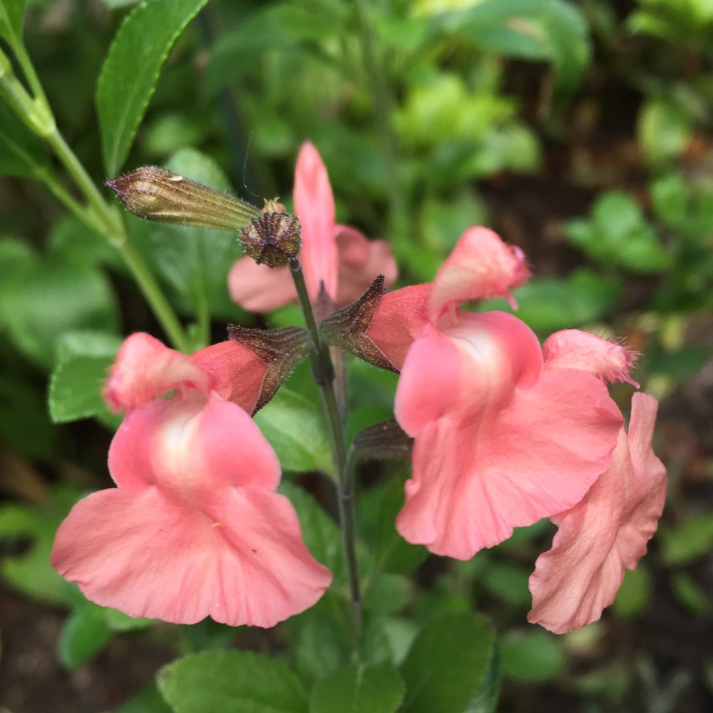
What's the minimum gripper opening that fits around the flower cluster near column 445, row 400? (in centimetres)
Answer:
roughly 4.1 cm
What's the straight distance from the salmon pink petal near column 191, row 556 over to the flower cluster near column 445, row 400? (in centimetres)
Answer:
Roughly 2.1 cm in a straight line.
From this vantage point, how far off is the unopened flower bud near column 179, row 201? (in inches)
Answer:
3.2 in from the camera.
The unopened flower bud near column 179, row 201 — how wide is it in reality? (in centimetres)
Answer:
roughly 0.3 cm
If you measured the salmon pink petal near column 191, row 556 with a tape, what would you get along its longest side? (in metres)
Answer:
It's 0.019 m long.
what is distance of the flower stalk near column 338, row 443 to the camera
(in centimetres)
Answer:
It's 8.8 cm away.
